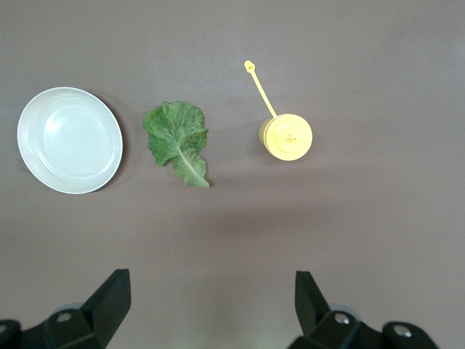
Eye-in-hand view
- In a mirrored copy of the camera image, which side of the lettuce leaf would the yellow squeeze bottle located at 285,134 appear on: right or left?
- Left.
- Which direction, left or right, would the lettuce leaf need to go to end up on the other side of the yellow squeeze bottle located at 285,134 as seen by the camera?
- Right.
